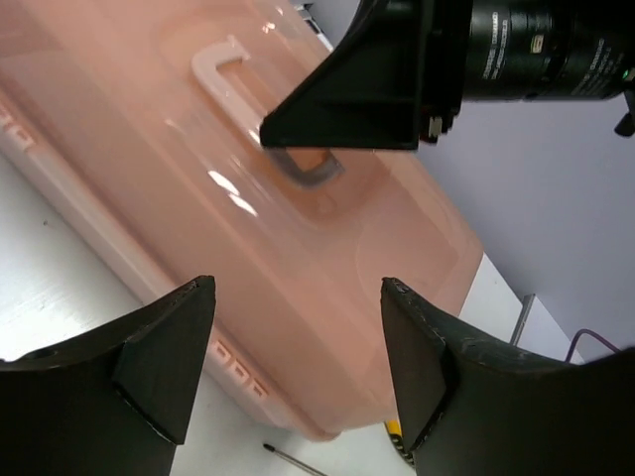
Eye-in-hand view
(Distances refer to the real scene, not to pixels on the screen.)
Can you measure the point at 253,116 to the point at 367,56? Reply in plain English. Answer: The point at 253,116 and the point at 367,56 sit about 8.6 centimetres from each other.
Of the point at 606,209 and the point at 367,56, which one is farther from the camera? Reply in plain English. Answer: Depth comparison of the point at 367,56 and the point at 606,209: the farther is the point at 606,209.
Out of the point at 485,188 and the point at 530,31, which one is the farther away? Reply in plain English. Answer: From the camera's viewpoint, the farther of the point at 485,188 and the point at 530,31 is the point at 485,188.
What is the direct line distance between the point at 197,139 and the point at 606,209? Reply in plain English. Answer: Going straight from the point at 197,139 to the point at 606,209 covers 72.2 centimetres.
What's the camera depth reading for the point at 253,116? Reply in plain English. Answer: Looking through the camera, the point at 253,116 is about 24.2 centimetres away.
Say how far the point at 485,188 is from the point at 530,31. Reply in plain English. Answer: The distance separating the point at 485,188 and the point at 530,31 is roughly 61.6 centimetres.
